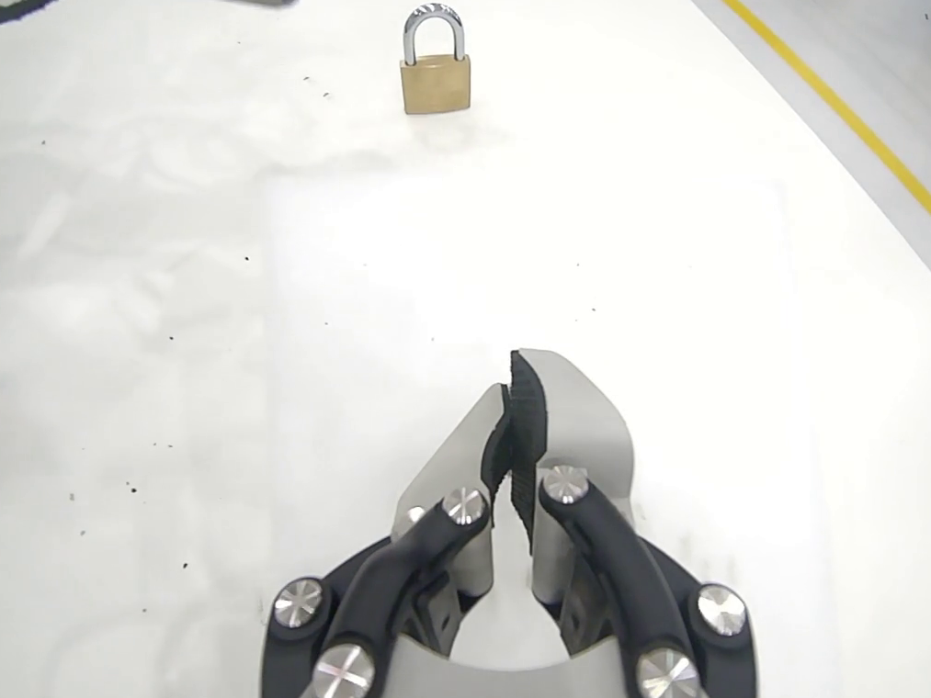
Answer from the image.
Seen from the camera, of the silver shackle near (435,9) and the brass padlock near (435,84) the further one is the brass padlock.
